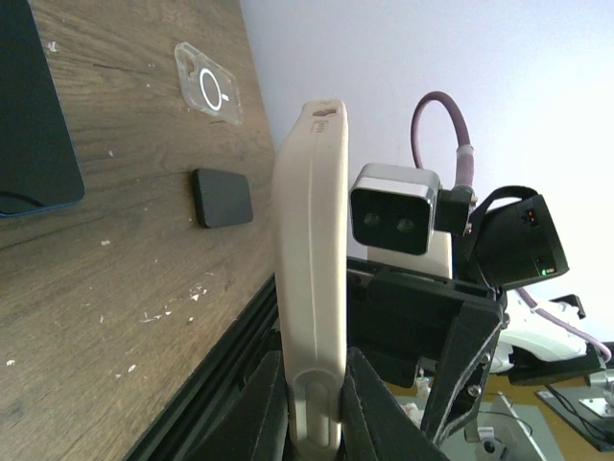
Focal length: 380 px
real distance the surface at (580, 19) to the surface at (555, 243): 0.60m
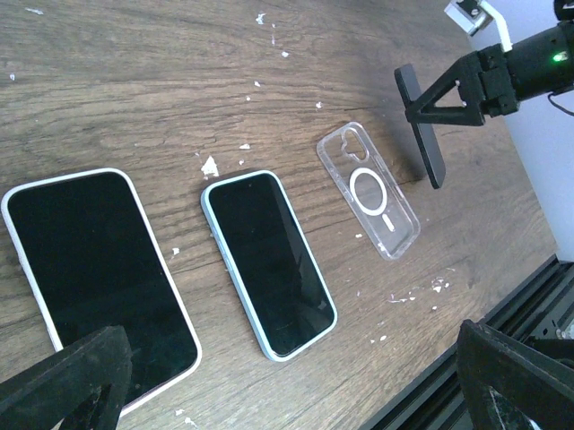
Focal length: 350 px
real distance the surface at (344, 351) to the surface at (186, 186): 0.20m
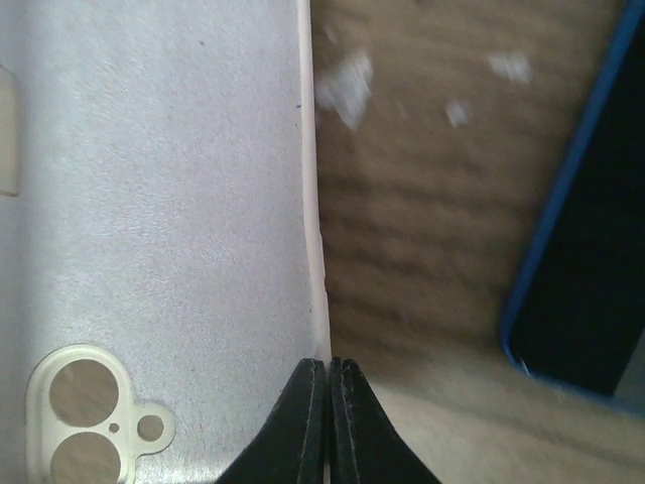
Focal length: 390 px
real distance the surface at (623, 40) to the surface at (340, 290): 0.09m
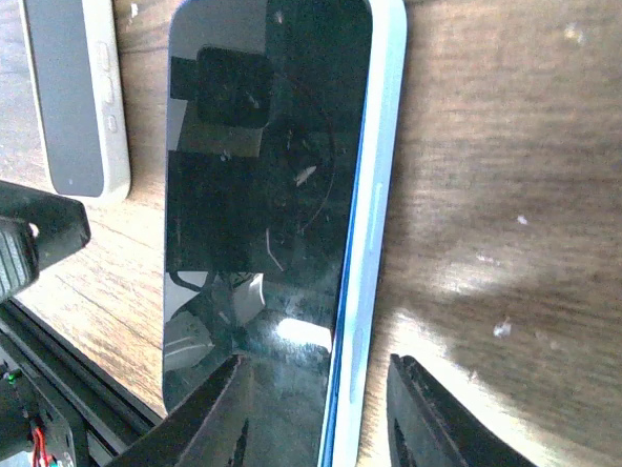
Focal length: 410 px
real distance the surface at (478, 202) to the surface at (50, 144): 0.22m
